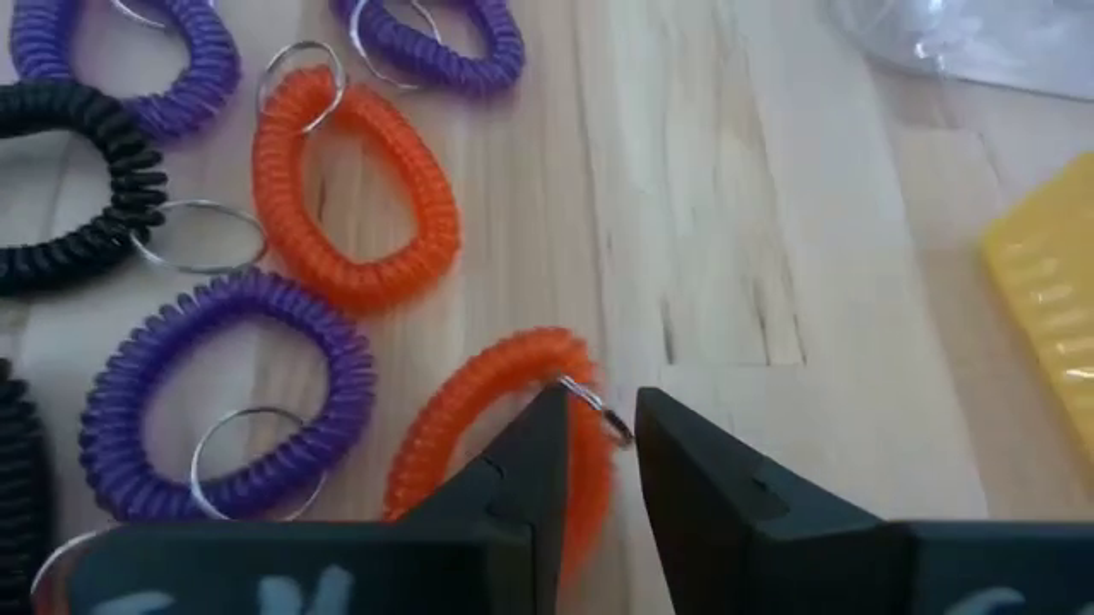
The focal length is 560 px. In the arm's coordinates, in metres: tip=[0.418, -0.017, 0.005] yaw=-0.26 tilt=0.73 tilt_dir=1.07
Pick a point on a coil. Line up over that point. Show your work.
Coil: pixel (43, 103)
Where the gripper would land: (591, 412)
Error right in the picture ≈ -0.115 m
Error up in the picture ≈ 0.057 m
Picture right, in the arm's axes = (cos(yaw), sin(yaw)) = (cos(-0.26), sin(-0.26)) = (0.966, -0.257)
Picture up, in the arm's axes = (-sin(yaw), cos(yaw)) = (0.257, 0.966)
Move = error right * picture right + error up * picture up = -0.115 * (0.966, -0.257) + 0.057 * (0.257, 0.966) = (-0.096, 0.085) m
New position = tip + move = (0.418, -0.017) + (-0.096, 0.085) = (0.322, 0.068) m
Length of the move = sqrt((-0.096)^2 + 0.085^2) = 0.128 m
Lined up before moving (within 0.02 m)? 0.128 >= 0.02, so no
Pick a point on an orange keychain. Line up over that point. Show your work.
Orange keychain: pixel (313, 96)
Where the gripper would land: (591, 412)
Error right in the picture ≈ -0.066 m
Error up in the picture ≈ 0.073 m
Picture right, in the arm's axes = (cos(yaw), sin(yaw)) = (cos(-0.26), sin(-0.26)) = (0.966, -0.257)
Picture up, in the arm's axes = (-sin(yaw), cos(yaw)) = (0.257, 0.966)
Move = error right * picture right + error up * picture up = -0.066 * (0.966, -0.257) + 0.073 * (0.257, 0.966) = (-0.045, 0.087) m
New position = tip + move = (0.418, -0.017) + (-0.045, 0.087) = (0.373, 0.070) m
Length of the move = sqrt((-0.045)^2 + 0.087^2) = 0.098 m
Lined up before moving (within 0.02 m)? 0.098 >= 0.02, so no
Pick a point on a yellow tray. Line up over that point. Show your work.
Yellow tray: pixel (1038, 240)
Where the gripper would land: (591, 412)
Error right in the picture ≈ 0.121 m
Error up in the picture ≈ 0.047 m
Picture right, in the arm's axes = (cos(yaw), sin(yaw)) = (cos(-0.26), sin(-0.26)) = (0.966, -0.257)
Picture up, in the arm's axes = (-sin(yaw), cos(yaw)) = (0.257, 0.966)
Move = error right * picture right + error up * picture up = 0.121 * (0.966, -0.257) + 0.047 * (0.257, 0.966) = (0.129, 0.014) m
New position = tip + move = (0.418, -0.017) + (0.129, 0.014) = (0.547, -0.003) m
Length of the move = sqrt(0.129^2 + 0.014^2) = 0.130 m
Lined up before moving (within 0.02 m)? 0.130 >= 0.02, so no
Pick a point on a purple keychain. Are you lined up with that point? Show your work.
Purple keychain: pixel (142, 496)
Where the gripper would land: (591, 412)
Error right in the picture ≈ -0.083 m
Error up in the picture ≈ -0.018 m
Picture right, in the arm's axes = (cos(yaw), sin(yaw)) = (cos(-0.26), sin(-0.26)) = (0.966, -0.257)
Picture up, in the arm's axes = (-sin(yaw), cos(yaw)) = (0.257, 0.966)
Move = error right * picture right + error up * picture up = -0.083 * (0.966, -0.257) + (-0.018) * (0.257, 0.966) = (-0.085, 0.004) m
New position = tip + move = (0.418, -0.017) + (-0.085, 0.004) = (0.333, -0.013) m
Length of the move = sqrt((-0.085)^2 + 0.004^2) = 0.085 m
Lined up (within 0.02 m)? 0.085 >= 0.02, so no
